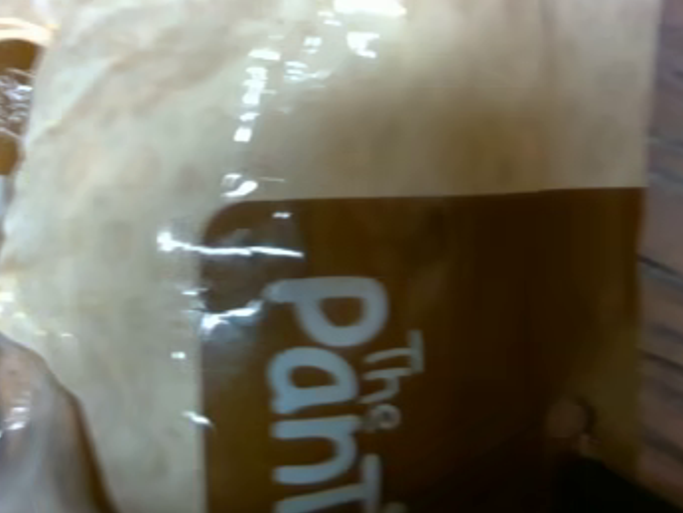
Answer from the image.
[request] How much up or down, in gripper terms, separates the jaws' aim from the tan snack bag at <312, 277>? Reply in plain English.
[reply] To bring the jaws onto the tan snack bag at <312, 277> vertically in the wrist view, the gripper should travel 3.6 cm up.
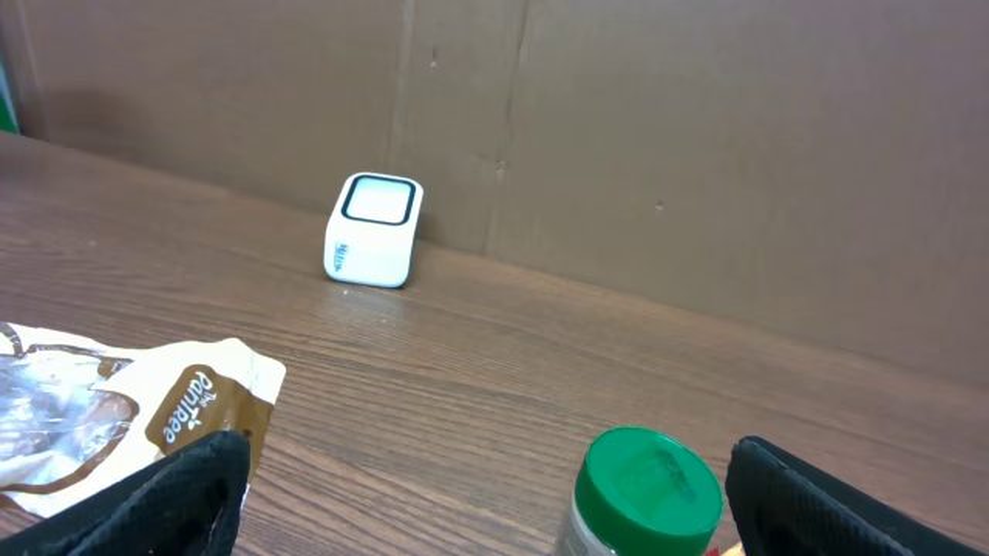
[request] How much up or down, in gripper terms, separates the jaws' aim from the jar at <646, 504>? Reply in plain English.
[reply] To bring the jaws onto the jar at <646, 504> vertically in the wrist view, the gripper should travel 10.8 cm down.
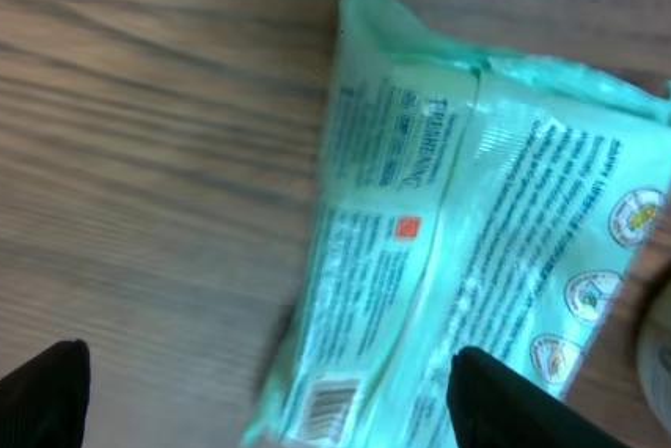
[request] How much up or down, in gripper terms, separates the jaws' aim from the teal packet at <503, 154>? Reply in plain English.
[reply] To bring the jaws onto the teal packet at <503, 154> vertically in the wrist view, the gripper should travel 3.4 cm up.
